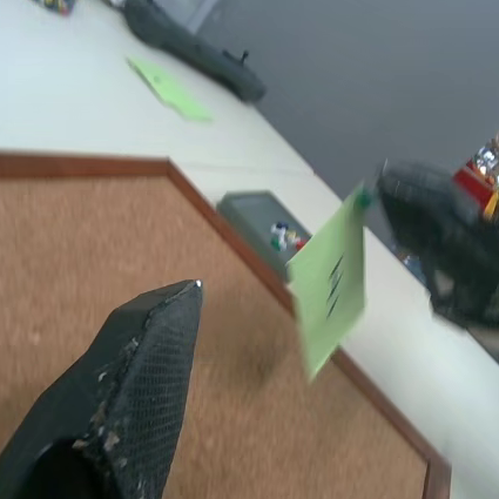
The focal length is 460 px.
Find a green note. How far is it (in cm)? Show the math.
Position in the image: (160, 81)
Edge pixels: (139, 60), (198, 120)
Size in pixels = √((198 - 139)² + (120 - 60)²) = 84 px
Real size ≈ 9.6 cm
Depth = focal length · real size / size in pixels = 460 · 9.6 / 84 = 52.6 cm
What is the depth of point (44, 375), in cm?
15.6
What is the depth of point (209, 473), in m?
0.173
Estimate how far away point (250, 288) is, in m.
0.292
